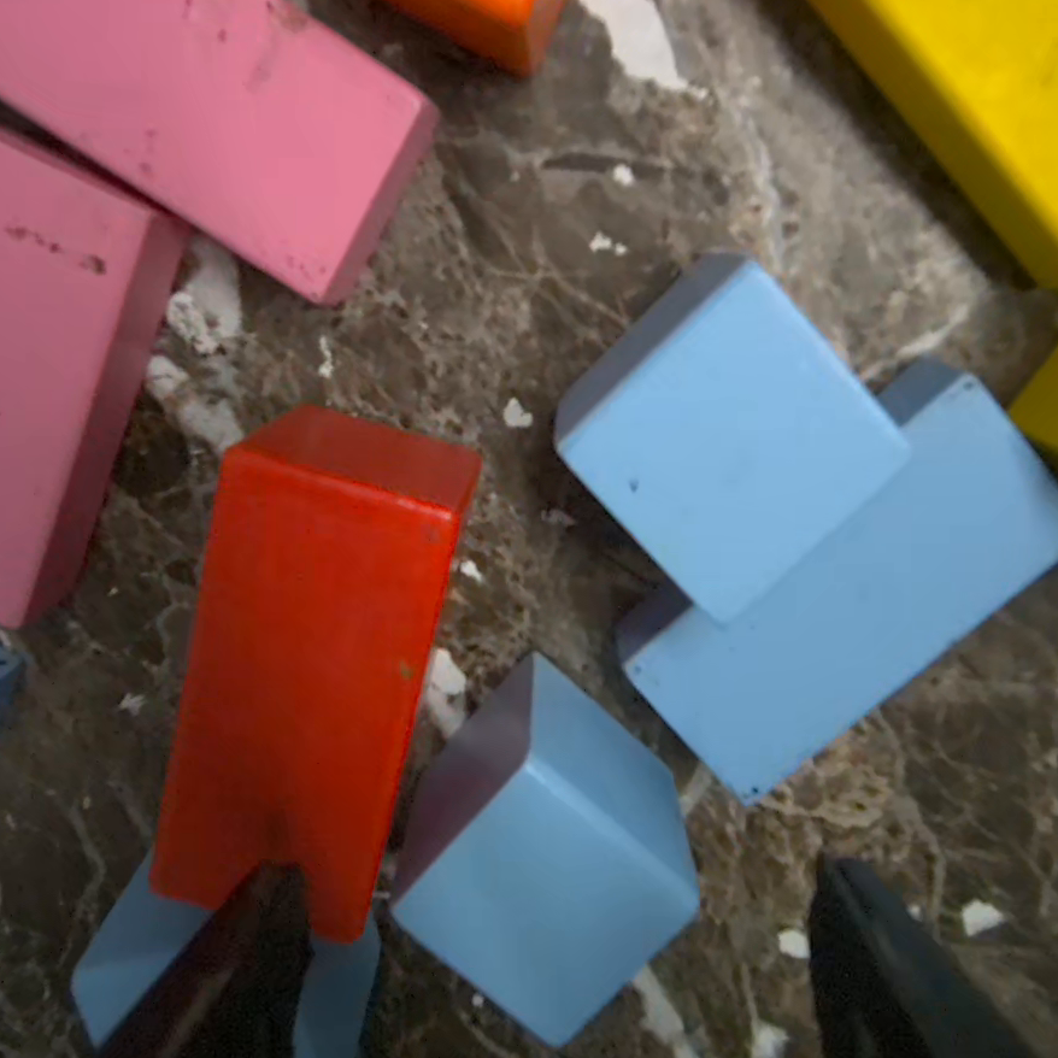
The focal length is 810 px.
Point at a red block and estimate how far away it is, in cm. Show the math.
Pixel: (344, 499)
Edges: (191, 641), (418, 697)
Size in pixels = sqrt((418 - 191)**2 + (697 - 641)**2) = 234 px
Actual size ~ 2.8 cm
Depth = focal length * actual size / size in pixels = 810 * 2.8 / 234 = 9.7 cm
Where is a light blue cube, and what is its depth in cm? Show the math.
Pixel: (762, 685)
Edges: (665, 720), (1021, 436)
Size in pixels = sqrt((1021 - 665)**2 + (720 - 436)**2) = 455 px
Actual size ~ 6.0 cm
Depth = focal length * actual size / size in pixels = 810 * 6.0 / 455 = 10.7 cm
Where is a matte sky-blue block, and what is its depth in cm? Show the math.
Pixel: (729, 439)
Edges: (623, 525), (828, 342)
Size in pixels = sqrt((828 - 623)**2 + (525 - 342)**2) = 275 px
Actual size ~ 3.0 cm
Depth = focal length * actual size / size in pixels = 810 * 3.0 / 275 = 8.8 cm
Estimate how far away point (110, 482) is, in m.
0.126
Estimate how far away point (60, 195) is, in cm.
10.2
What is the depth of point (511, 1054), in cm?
14.6
